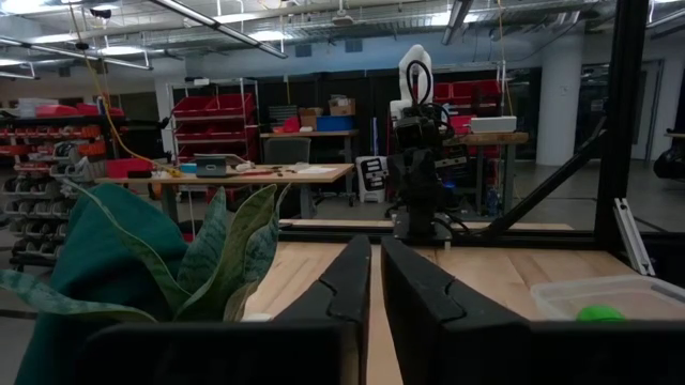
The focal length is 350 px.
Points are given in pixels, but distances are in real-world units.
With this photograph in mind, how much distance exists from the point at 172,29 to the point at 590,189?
583.2 cm

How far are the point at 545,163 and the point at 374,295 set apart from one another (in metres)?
5.21

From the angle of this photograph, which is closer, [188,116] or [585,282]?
[585,282]

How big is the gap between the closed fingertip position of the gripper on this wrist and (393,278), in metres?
0.02

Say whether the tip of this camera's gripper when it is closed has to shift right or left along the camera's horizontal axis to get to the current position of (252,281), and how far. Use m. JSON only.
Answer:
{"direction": "left", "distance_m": 0.076}

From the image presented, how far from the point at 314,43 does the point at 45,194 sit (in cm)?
370.4

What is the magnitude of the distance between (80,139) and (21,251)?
3.641 ft

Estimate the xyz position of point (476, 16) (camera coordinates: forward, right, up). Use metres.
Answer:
(4.534, 1.739, 2.367)

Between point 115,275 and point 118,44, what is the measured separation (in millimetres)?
6077

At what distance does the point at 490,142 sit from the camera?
2.34 metres

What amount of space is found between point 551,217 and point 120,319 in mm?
3766

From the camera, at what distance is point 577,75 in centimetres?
473.4

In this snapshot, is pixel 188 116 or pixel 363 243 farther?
pixel 188 116

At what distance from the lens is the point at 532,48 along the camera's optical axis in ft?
15.66

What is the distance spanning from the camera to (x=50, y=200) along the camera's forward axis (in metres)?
2.82

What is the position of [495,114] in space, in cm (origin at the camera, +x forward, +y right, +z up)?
(350.8, 152.5, 82.3)

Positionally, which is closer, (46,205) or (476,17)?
(46,205)

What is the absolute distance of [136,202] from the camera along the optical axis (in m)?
0.29

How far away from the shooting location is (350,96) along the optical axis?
4.63 m

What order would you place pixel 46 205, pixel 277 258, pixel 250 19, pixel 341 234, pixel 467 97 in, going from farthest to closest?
pixel 250 19 → pixel 467 97 → pixel 46 205 → pixel 341 234 → pixel 277 258

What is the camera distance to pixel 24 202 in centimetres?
286.1

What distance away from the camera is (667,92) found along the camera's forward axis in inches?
179.44

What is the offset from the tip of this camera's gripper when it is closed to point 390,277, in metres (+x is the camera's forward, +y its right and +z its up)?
(-0.018, 0.002, -0.003)

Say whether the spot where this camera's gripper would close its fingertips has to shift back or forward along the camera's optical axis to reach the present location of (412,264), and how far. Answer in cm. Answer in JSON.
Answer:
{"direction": "back", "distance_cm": 2.6}

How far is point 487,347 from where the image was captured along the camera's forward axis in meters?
0.04

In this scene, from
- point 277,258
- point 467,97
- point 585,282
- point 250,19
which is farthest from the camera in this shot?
point 250,19

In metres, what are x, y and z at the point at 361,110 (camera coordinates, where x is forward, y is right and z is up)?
(4.599, 0.215, 1.130)
